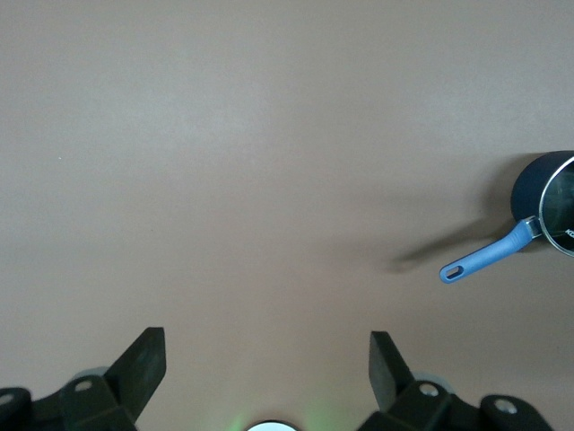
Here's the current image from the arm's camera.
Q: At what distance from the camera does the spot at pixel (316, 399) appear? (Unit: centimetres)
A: About 69.6 cm
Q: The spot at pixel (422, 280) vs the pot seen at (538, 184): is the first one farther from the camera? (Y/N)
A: Y
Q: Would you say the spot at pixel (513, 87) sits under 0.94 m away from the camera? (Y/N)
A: Y
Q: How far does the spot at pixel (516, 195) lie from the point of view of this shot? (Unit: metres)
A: About 0.595 m
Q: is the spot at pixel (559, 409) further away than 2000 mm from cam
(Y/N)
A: N
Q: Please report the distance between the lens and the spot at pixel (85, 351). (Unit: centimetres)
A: About 68.9 cm
